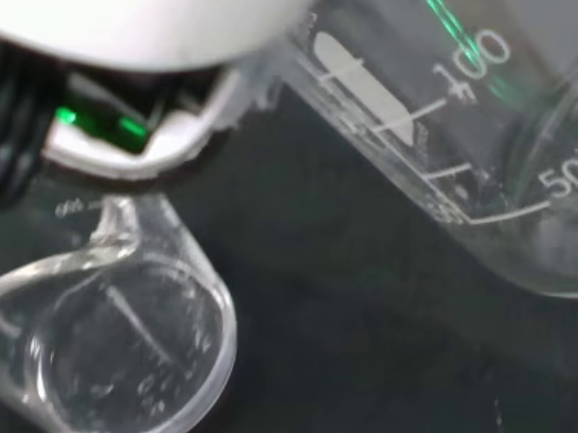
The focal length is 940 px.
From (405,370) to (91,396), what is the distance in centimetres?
9.1

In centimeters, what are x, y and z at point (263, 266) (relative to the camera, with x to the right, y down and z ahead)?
(-0.8, 1.5, 28.5)

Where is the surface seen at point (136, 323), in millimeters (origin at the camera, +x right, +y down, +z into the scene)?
(-46, 32, 280)

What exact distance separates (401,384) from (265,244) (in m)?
0.063

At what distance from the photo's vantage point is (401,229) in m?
0.281

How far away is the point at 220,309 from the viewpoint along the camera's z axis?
0.898ft

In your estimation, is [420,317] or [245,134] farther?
[245,134]

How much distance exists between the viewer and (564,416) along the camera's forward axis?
0.787 ft

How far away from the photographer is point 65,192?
12.42 inches

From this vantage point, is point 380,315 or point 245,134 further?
point 245,134

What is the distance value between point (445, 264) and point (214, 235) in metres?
0.073

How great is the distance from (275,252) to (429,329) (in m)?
0.054

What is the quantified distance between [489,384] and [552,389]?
16 mm

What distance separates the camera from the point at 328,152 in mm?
303

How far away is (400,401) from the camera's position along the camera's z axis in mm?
252

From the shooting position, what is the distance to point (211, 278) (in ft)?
0.921

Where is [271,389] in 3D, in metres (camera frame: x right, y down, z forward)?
(-0.005, 0.049, 0.262)

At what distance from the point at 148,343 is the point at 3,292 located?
54 millimetres

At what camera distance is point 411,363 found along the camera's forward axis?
257 mm

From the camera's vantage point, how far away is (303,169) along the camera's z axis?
302 mm
